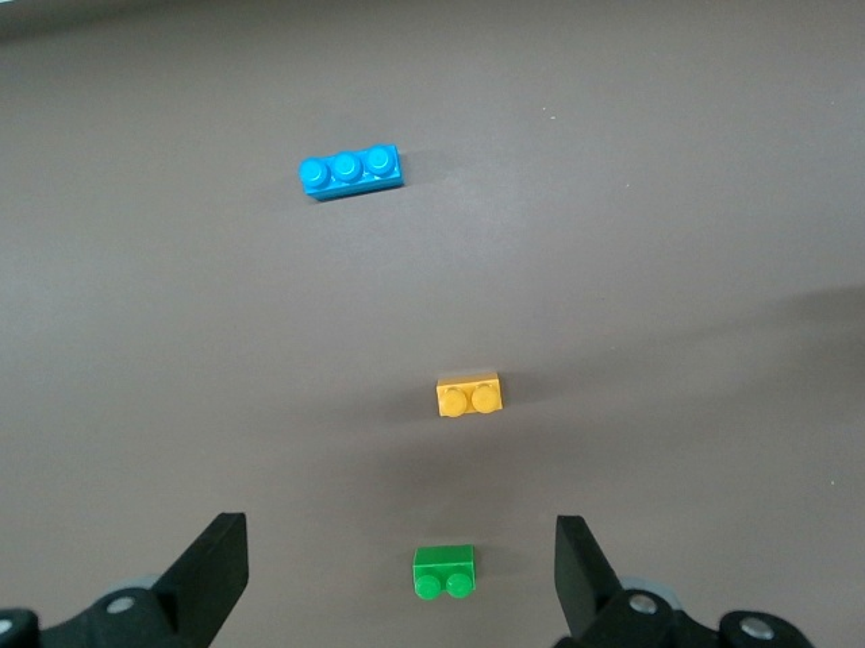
The block seen at (x=343, y=174) is positioned to the gripper's left.
The small orange-yellow plastic two-stud brick seen at (x=466, y=394) is positioned to the gripper's right.
For the fingertips to be even with the small orange-yellow plastic two-stud brick seen at (x=466, y=394), the arm must advance 35.2 centimeters.
Seen from the wrist camera, the block seen at (x=343, y=174) sits off the gripper axis vertically, at 17.9 centimeters up.
